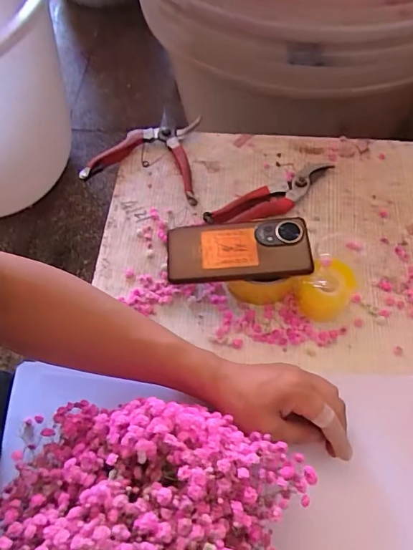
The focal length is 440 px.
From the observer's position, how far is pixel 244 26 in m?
0.686

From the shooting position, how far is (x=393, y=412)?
45.1 cm

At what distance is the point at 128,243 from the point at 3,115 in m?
0.924

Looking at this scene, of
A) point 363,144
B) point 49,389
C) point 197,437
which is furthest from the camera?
point 363,144

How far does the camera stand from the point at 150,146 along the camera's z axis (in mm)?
651

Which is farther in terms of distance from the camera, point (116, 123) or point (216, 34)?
point (116, 123)

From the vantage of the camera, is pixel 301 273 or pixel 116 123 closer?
pixel 301 273

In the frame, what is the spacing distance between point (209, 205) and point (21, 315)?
0.971 ft

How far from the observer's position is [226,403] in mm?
411

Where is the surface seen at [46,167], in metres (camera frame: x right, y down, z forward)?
(-0.496, -0.336, 1.356)

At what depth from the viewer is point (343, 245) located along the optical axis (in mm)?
562

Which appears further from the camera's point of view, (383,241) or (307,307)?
(383,241)

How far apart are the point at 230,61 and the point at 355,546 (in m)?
0.728

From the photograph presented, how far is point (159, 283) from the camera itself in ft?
1.771

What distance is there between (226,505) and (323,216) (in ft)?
1.254

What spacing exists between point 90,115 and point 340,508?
5.310 ft

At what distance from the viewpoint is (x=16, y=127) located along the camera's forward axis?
1.275m

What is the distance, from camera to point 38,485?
0.371m

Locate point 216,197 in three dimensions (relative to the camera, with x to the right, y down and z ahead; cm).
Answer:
(1.3, -10.8, 60.2)

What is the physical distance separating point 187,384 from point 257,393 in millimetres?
68

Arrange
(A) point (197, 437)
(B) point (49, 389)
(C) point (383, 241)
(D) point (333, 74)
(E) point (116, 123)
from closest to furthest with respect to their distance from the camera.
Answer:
(A) point (197, 437), (B) point (49, 389), (C) point (383, 241), (D) point (333, 74), (E) point (116, 123)

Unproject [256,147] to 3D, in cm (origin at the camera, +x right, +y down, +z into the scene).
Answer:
(7.4, -18.9, 64.7)

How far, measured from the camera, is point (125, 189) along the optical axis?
2.029 feet
